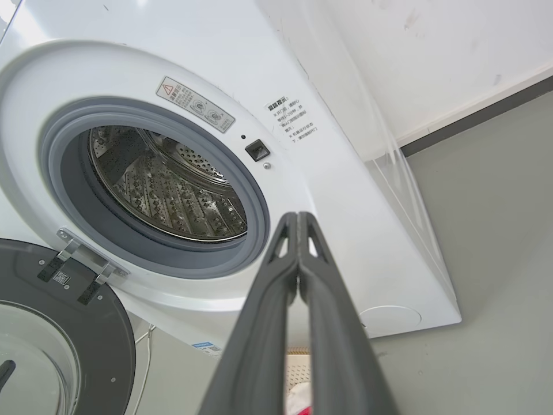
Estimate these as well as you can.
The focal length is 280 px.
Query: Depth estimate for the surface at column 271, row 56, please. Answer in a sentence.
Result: I'd estimate 24.8 centimetres.
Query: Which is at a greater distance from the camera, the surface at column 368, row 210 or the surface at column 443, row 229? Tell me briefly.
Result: The surface at column 443, row 229, by depth.
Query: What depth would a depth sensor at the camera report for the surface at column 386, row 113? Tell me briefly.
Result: Around 85.3 centimetres.
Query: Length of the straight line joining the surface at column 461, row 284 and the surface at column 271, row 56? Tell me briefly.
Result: Close to 56.8 centimetres.
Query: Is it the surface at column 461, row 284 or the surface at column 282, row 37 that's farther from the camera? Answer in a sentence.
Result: The surface at column 461, row 284 is more distant.
